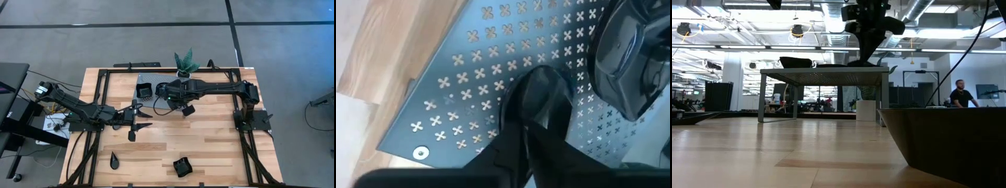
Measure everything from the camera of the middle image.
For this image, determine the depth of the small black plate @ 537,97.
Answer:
0.119 m.
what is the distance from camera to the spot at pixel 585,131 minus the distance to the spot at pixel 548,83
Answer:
0.051 m.
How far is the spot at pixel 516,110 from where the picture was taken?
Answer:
0.121 m.
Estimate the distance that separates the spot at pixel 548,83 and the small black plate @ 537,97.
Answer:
0.012 m.
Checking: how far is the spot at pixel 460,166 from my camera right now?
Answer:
0.138 m.
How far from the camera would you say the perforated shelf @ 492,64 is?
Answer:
0.125 m.
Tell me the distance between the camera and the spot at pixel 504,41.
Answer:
0.123 m.
